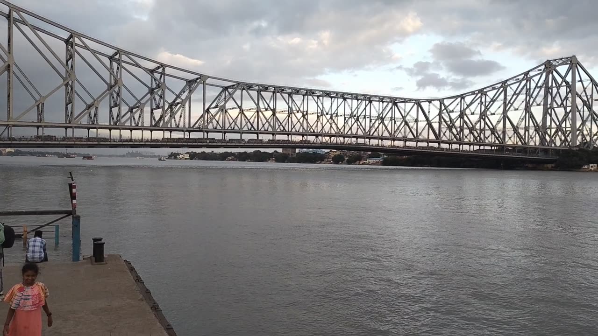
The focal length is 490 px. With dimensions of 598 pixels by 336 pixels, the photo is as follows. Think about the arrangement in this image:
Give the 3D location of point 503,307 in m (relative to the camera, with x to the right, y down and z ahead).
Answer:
(4.15, 2.84, 9.87)

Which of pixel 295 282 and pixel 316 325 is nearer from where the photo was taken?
pixel 316 325

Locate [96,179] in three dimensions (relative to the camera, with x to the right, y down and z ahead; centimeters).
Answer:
(-2077, 118, 4991)

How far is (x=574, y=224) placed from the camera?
72.8ft

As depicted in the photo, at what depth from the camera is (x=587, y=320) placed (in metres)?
9.38

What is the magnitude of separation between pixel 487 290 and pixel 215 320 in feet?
20.2

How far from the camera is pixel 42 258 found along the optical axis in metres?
11.0

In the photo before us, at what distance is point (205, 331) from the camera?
8.34 meters

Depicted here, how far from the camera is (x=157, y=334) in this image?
21.0 ft

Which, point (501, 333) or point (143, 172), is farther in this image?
point (143, 172)

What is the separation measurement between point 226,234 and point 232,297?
741cm

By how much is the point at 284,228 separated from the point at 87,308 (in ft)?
39.8

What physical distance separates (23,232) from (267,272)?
27.9ft

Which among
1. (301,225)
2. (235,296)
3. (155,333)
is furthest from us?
(301,225)

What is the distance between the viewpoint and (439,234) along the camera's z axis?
18547 mm

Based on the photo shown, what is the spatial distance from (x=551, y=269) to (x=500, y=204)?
62.1 ft

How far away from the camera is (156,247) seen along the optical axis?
1495 cm

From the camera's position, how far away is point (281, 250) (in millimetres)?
14883

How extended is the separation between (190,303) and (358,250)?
6.73m

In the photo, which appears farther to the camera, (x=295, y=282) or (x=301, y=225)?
(x=301, y=225)

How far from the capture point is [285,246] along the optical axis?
51.1ft

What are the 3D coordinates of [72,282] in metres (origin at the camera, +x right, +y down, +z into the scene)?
(-4.10, 2.07, 8.80)

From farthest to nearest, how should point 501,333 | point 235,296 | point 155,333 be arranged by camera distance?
point 235,296
point 501,333
point 155,333
